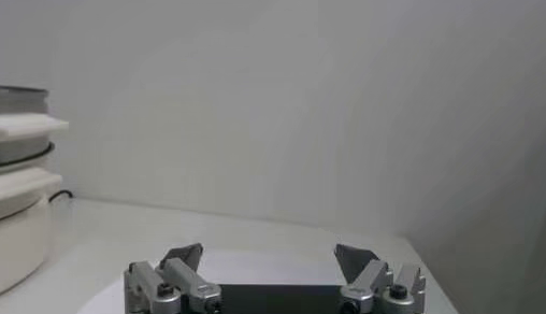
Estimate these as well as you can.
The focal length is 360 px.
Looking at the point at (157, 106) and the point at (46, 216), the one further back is the point at (157, 106).
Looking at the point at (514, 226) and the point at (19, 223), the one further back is the point at (514, 226).
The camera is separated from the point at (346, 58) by 589 millimeters.
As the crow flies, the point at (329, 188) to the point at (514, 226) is 312 millimeters.
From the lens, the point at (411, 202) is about 621 millimeters away.
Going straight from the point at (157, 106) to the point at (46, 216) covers 276 millimeters.
